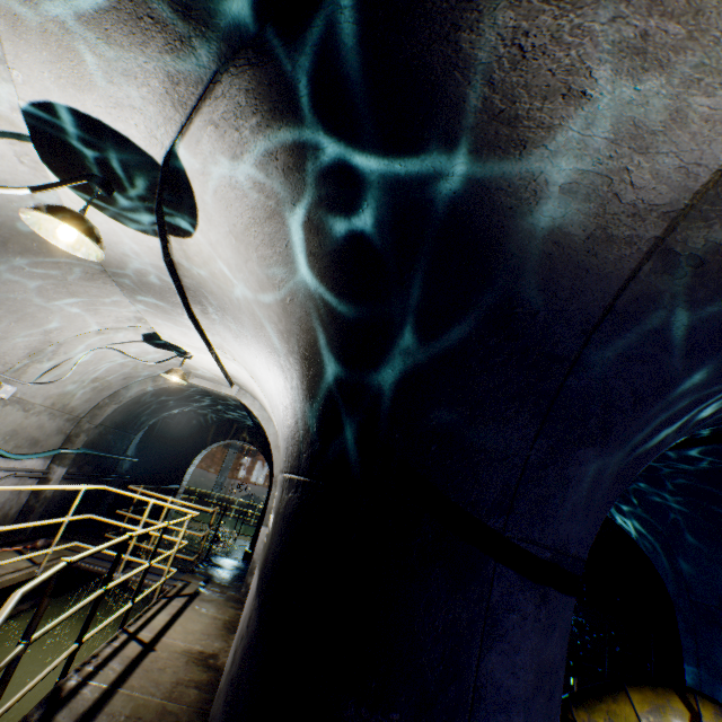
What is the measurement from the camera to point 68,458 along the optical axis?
7.23 meters

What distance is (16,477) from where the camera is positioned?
251 inches

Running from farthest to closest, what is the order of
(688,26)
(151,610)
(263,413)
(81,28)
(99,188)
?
(263,413) → (151,610) → (99,188) → (81,28) → (688,26)

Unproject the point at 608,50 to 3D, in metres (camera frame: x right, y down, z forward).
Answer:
(0.84, -1.05, 1.22)

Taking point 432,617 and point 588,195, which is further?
point 432,617

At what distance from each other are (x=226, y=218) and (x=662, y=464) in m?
6.00

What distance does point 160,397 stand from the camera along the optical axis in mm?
9328

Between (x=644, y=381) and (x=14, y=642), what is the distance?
8441 mm

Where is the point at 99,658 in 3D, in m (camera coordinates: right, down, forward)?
(-2.74, 3.12, 3.79)

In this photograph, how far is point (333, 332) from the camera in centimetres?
230

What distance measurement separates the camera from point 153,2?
1451 millimetres

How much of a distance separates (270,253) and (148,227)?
1.33 metres

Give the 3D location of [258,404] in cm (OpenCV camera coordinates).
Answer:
(-231, 98, 816)

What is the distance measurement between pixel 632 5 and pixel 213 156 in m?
2.01

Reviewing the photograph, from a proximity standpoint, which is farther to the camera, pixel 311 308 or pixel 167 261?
pixel 167 261

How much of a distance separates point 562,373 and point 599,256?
1.95 ft

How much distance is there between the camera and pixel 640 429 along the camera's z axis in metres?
2.09

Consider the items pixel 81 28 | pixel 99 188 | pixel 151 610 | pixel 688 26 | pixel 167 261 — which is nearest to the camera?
pixel 688 26

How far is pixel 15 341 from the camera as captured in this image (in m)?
4.96

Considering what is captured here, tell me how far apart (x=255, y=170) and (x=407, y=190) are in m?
0.94

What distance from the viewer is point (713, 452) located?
13.2 ft

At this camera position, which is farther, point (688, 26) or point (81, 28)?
point (81, 28)

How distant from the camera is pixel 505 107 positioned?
55.4 inches
